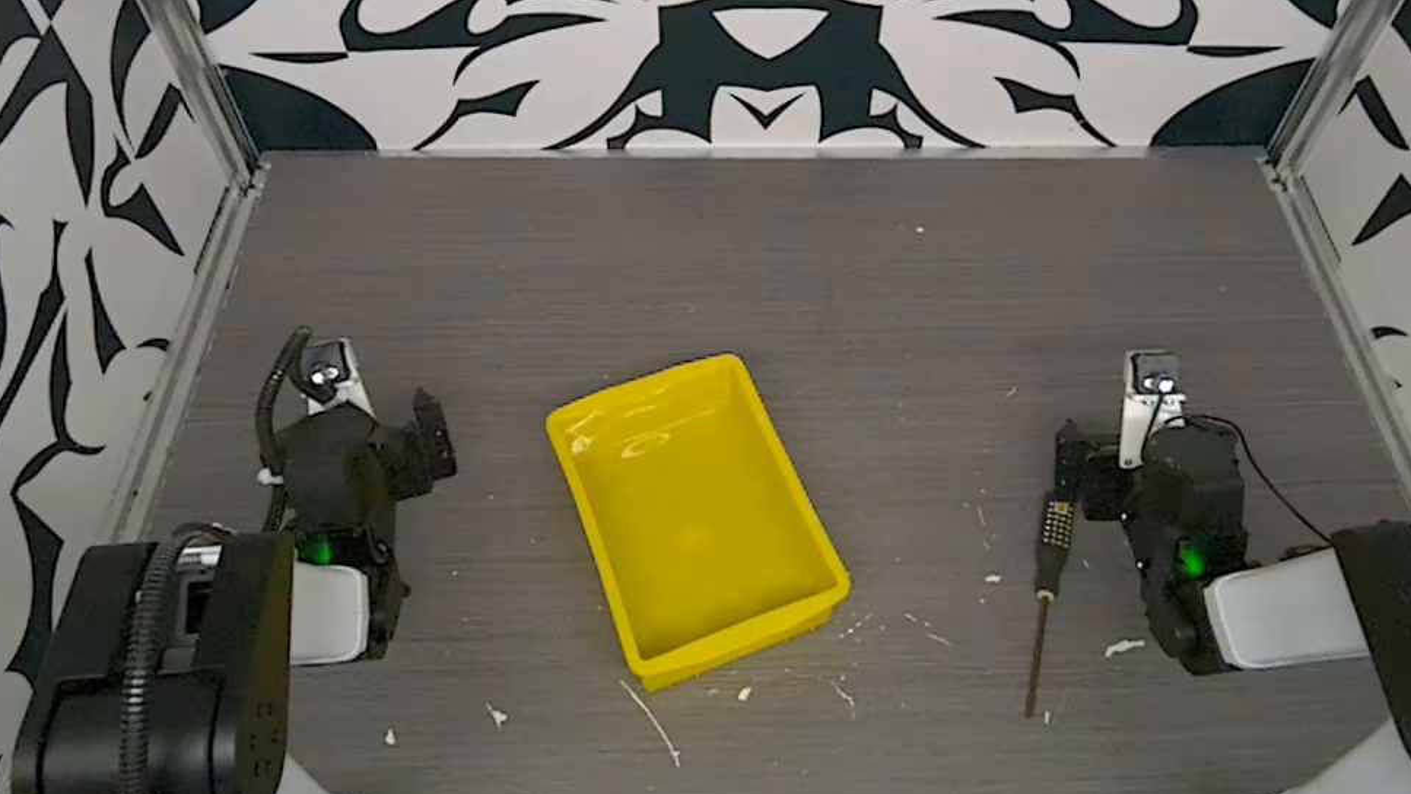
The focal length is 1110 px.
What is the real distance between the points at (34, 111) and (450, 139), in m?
0.44
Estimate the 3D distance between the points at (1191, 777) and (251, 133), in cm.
112.5
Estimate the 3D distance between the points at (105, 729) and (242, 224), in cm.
85.1
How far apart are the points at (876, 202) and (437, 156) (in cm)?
50.5
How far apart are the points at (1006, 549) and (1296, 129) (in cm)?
62.8
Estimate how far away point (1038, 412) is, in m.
1.05
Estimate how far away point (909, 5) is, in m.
1.14
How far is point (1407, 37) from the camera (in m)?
1.09
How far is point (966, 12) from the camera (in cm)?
113.9
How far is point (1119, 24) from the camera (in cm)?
115.6
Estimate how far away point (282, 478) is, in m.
0.72
